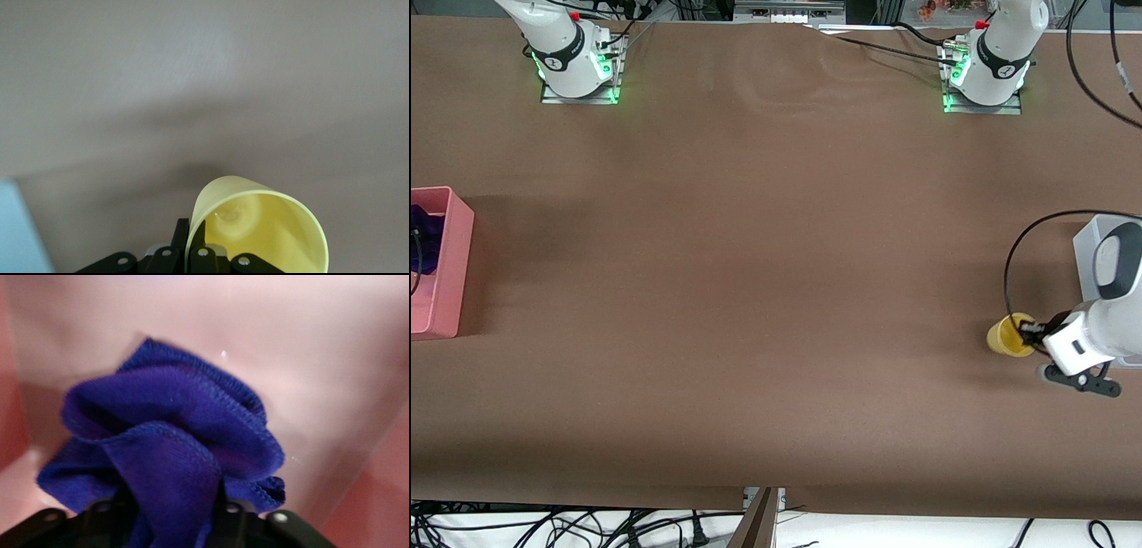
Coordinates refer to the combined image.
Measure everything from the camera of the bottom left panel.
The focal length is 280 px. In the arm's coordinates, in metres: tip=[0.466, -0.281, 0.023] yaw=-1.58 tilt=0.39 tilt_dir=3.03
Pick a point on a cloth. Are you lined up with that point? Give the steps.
Cloth: pixel (172, 428)
Where the gripper would land: (176, 486)
Error right in the picture ≈ 0.001 m
Error up in the picture ≈ 0.049 m
Picture right, in the arm's axes = (cos(yaw), sin(yaw)) = (cos(-1.58), sin(-1.58)) = (-0.009, -1.000)
Picture up, in the arm's axes = (-sin(yaw), cos(yaw)) = (1.000, -0.009)
Move = error right × picture right + error up × picture up = 0.001 × (-0.009, -1.000) + 0.049 × (1.000, -0.009) = (0.049, -0.001) m
New position = tip + move = (0.466, -0.281) + (0.049, -0.001) = (0.515, -0.282) m
Distance to move = √(0.049² + (-0.001)²) = 0.049 m
Lined up (within 0.02 m)? 0.049 ≥ 0.02, so no
